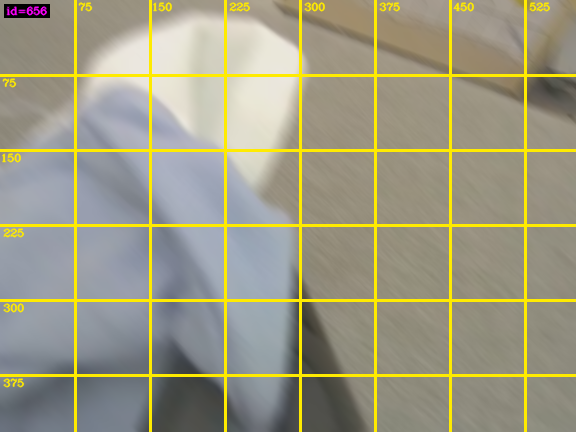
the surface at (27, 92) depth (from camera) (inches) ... 11.6
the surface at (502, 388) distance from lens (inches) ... 9.3
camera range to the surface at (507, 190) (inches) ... 12.0
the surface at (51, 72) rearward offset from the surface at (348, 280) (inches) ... 2.1
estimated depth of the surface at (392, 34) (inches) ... 35.0
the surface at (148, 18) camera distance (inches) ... 13.9
